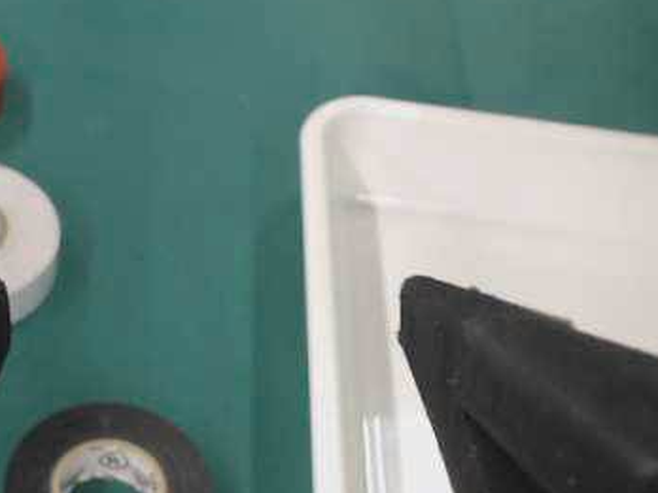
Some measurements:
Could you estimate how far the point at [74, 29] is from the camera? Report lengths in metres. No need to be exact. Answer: 0.57 m
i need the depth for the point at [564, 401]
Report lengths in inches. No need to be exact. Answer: 4 in
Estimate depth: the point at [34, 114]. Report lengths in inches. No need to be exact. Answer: 20 in
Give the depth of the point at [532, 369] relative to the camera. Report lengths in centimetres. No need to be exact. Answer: 11 cm
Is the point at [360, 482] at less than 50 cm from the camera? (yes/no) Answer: yes
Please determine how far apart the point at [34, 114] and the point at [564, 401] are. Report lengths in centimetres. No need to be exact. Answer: 45 cm
